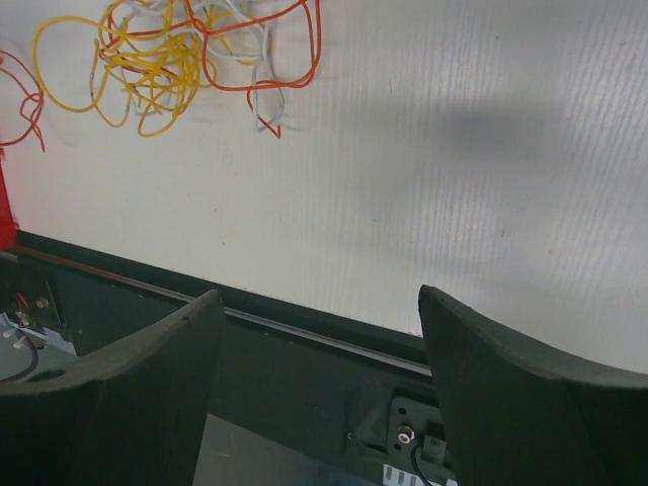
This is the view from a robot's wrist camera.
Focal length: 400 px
closer to viewer the spot at pixel [22, 183] vs the spot at pixel [265, 223] - The spot at pixel [265, 223]
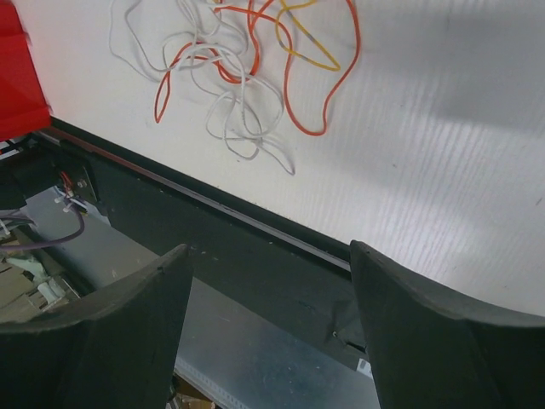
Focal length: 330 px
closer to viewer the spot at pixel [67, 15] vs the spot at pixel [67, 221] - The spot at pixel [67, 15]
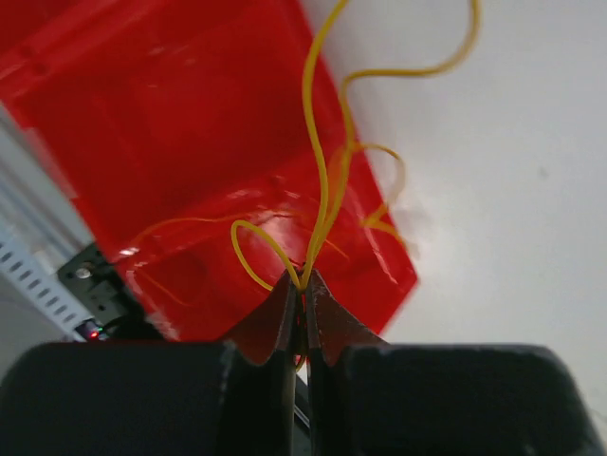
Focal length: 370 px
closer to viewer the spot at pixel [70, 281] vs the spot at pixel [401, 24] - The spot at pixel [401, 24]
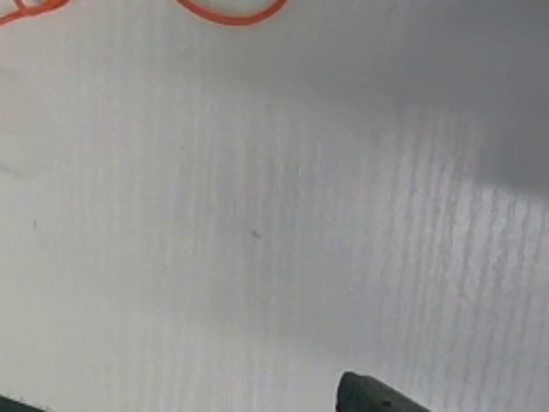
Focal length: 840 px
closer to viewer the spot at pixel [199, 374] vs the spot at pixel [242, 1] - The spot at pixel [242, 1]
